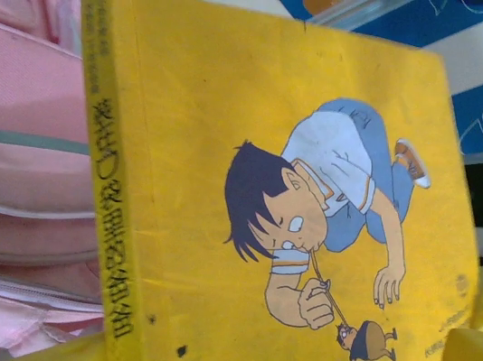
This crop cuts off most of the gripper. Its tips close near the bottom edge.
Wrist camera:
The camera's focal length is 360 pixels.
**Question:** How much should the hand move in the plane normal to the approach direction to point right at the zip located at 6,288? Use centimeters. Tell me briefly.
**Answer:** You'd move 16.3 centimetres to the left and 5.5 centimetres down.

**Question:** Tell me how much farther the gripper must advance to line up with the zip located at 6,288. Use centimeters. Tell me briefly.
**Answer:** 9.6 centimetres forward.

